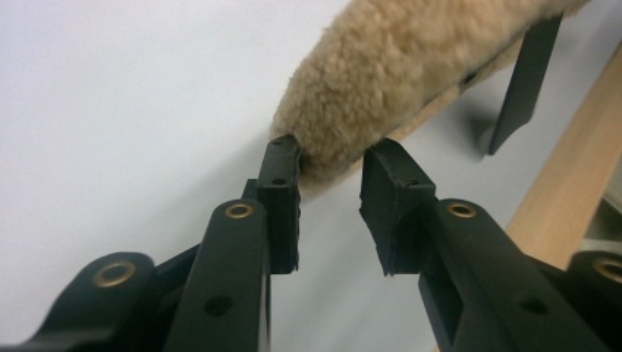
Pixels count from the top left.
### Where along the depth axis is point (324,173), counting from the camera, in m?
0.116 m.

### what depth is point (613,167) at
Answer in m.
0.243 m.

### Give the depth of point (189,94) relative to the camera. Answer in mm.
188 mm.

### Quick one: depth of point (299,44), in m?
0.223 m.

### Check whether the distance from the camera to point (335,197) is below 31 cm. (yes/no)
Yes.

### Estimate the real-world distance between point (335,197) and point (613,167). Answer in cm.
23.2 cm.

